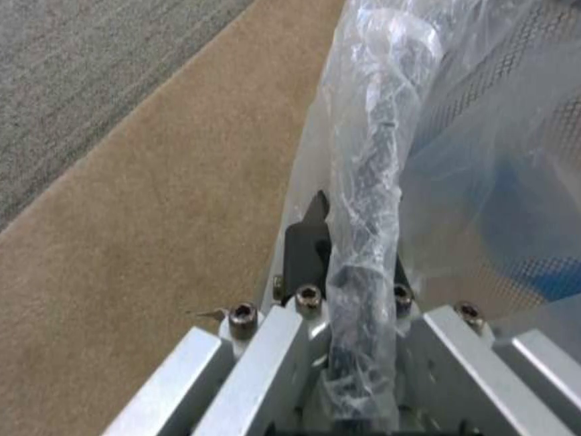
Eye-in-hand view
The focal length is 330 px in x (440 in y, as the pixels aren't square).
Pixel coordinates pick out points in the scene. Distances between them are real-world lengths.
The distance from the spot at (4, 388) to the spot at (236, 401) is 15.3 inches.
The depth of the spot at (90, 178) exceeds that of the spot at (451, 166) by 9.9 inches.
The Euclidean distance from the spot at (451, 166) to the spot at (69, 349) measures 15.5 inches.
The scene depth at the spot at (69, 349) is 13.9 inches.
Between the spot at (4, 388) and the spot at (236, 401), the one lying at greater depth is the spot at (4, 388).
